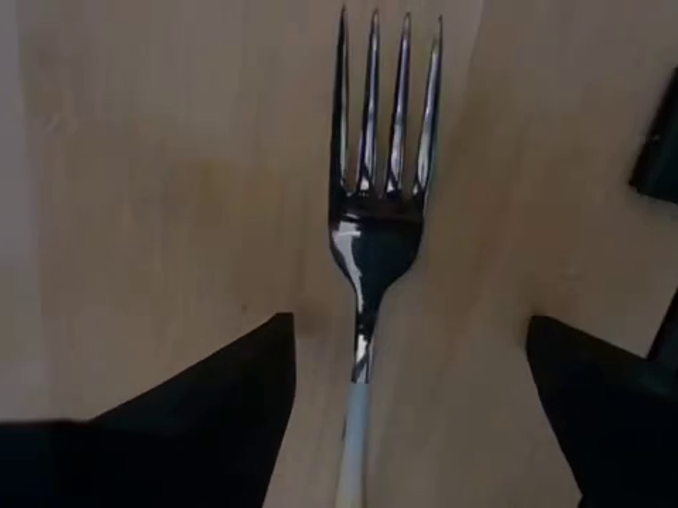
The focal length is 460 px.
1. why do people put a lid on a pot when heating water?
A lid keeps the heat in so the water boils sooner.
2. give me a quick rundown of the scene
A shiny metal fork with a pale handle lies on a light wooden surface, tines pointing to the top of the photo. Dark gripper fingers come in from the lower left and lower right. Something black is partly visible at the right edge.
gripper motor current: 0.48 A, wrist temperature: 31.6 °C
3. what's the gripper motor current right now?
The gripper motor current is 0.48 A.
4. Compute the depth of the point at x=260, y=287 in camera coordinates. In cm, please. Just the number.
11.5
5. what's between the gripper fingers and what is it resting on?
A fork is between the fingers, resting on a light wooden surface.
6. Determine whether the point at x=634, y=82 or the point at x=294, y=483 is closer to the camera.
point at x=634, y=82
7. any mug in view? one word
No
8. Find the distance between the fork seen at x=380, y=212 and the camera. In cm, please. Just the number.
10.2
